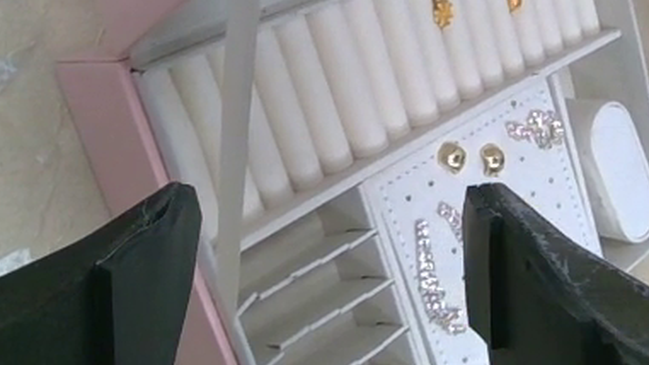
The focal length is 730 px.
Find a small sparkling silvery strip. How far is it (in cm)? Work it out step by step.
Position in the image: (445, 316)
Opposite edges: (415, 237), (451, 333)
Apparent span = √((451 − 415)² + (333 − 237)²) = 103 px
True span ≈ 4.0 cm
Depth = focal length × true span ÷ apparent span = 730 × 4.0 ÷ 103 = 28.3 cm
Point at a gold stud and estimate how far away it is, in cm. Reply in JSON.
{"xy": [450, 152], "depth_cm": 28.1}
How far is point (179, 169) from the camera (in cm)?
21.9
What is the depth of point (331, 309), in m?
0.25
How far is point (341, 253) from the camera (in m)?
0.25
